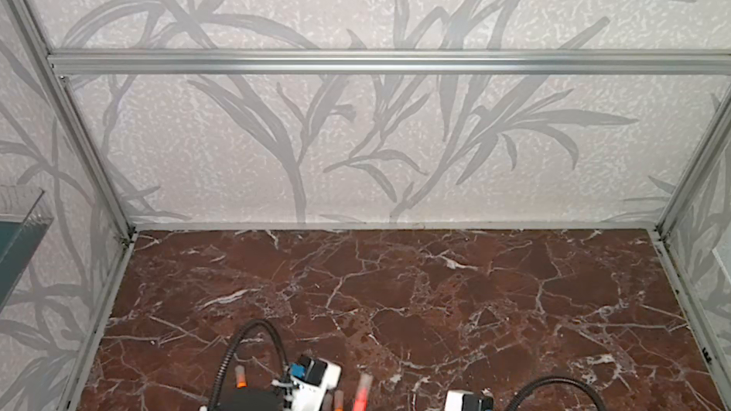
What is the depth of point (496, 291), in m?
1.13
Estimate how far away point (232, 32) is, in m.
0.94
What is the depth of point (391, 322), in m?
1.08
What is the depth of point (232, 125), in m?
1.09
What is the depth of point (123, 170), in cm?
115.9
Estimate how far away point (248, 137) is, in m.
1.11
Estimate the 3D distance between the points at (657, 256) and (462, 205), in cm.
42.2
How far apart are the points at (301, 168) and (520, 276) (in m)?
0.50
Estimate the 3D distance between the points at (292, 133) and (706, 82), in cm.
76.4
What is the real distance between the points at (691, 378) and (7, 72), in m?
1.25
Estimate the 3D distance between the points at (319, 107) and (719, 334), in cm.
89.0
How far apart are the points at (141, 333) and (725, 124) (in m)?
1.15
